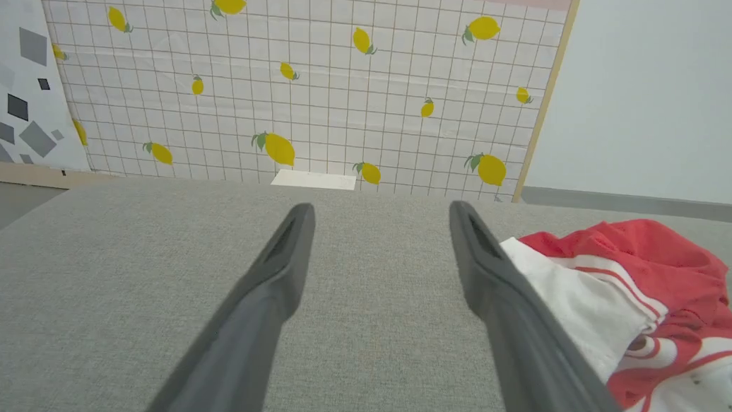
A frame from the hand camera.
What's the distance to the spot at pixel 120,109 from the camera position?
That's 887 mm.
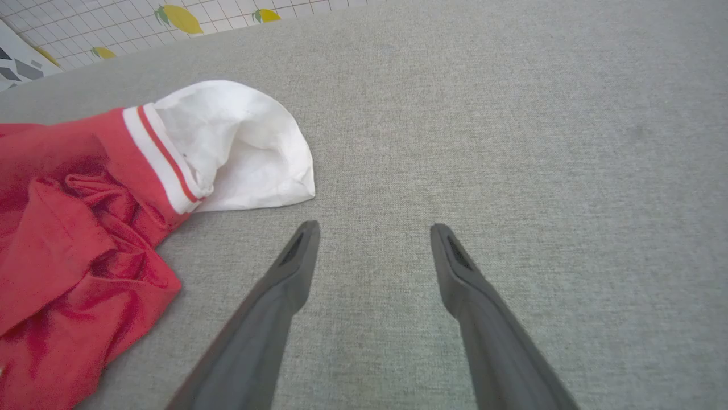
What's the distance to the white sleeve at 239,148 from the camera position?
That's 168 mm.
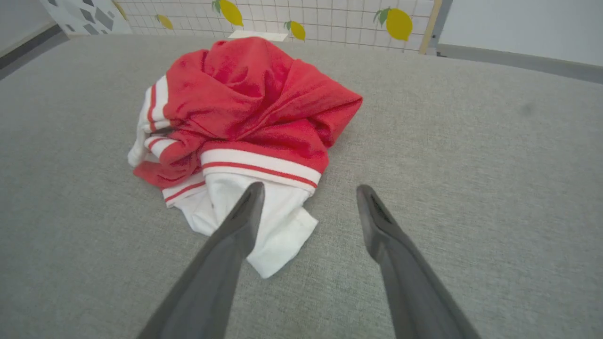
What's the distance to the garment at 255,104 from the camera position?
That's 152 mm.
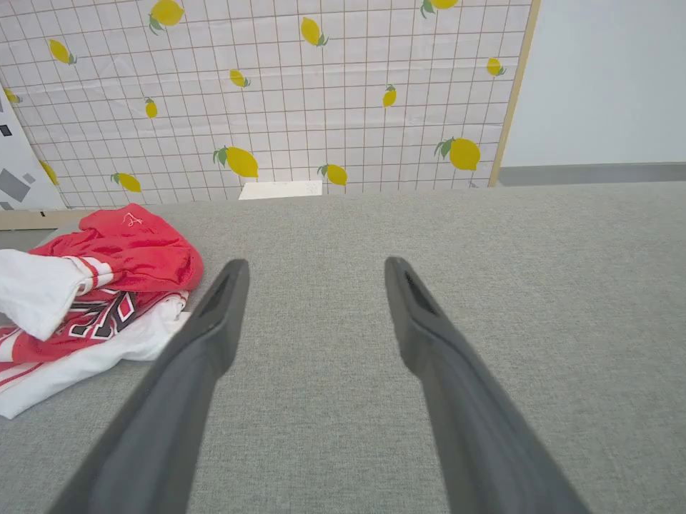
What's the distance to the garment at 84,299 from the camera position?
That's 228 mm.
